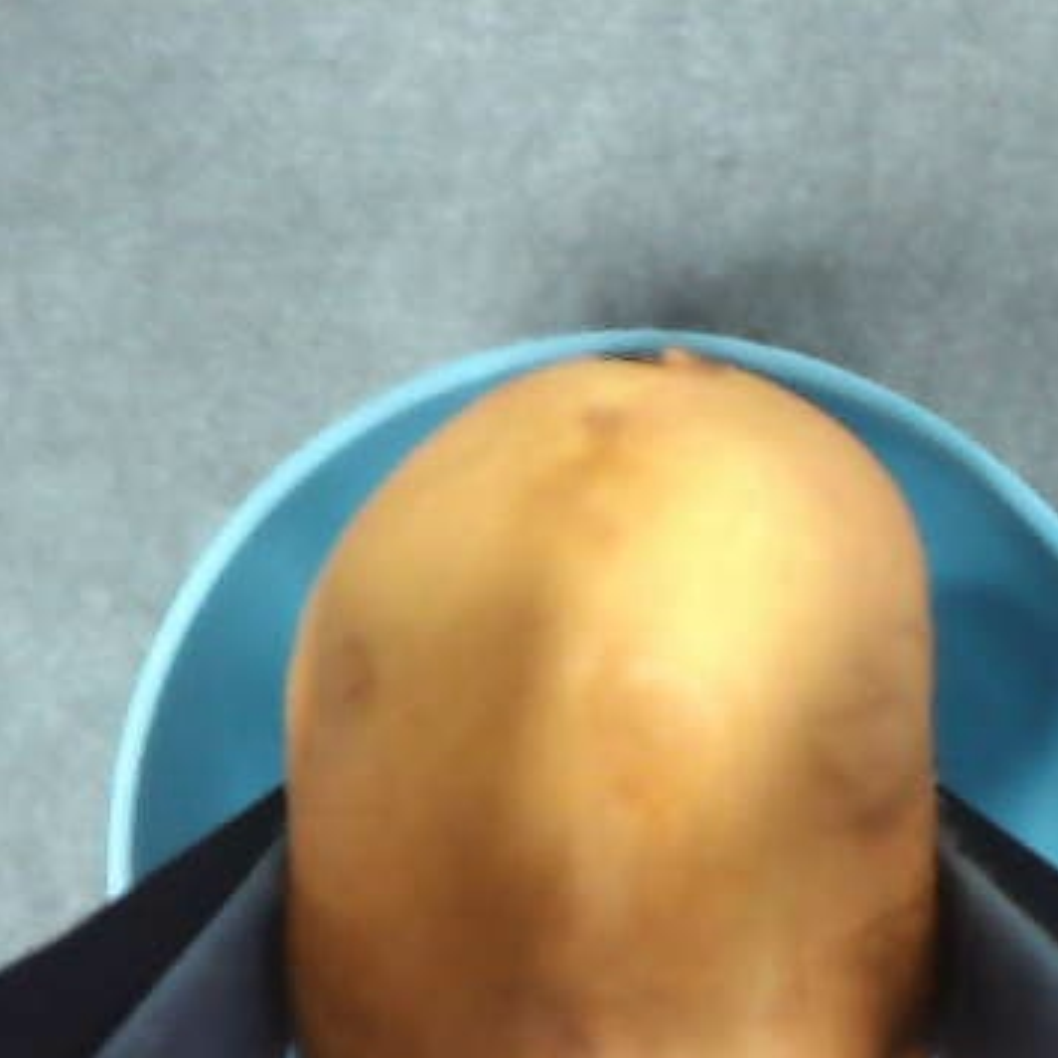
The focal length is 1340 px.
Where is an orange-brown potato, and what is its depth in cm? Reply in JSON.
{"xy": [615, 761], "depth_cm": 9.0}
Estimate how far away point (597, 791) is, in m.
0.090
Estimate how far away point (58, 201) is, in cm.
21.6
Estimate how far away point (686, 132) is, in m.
0.197
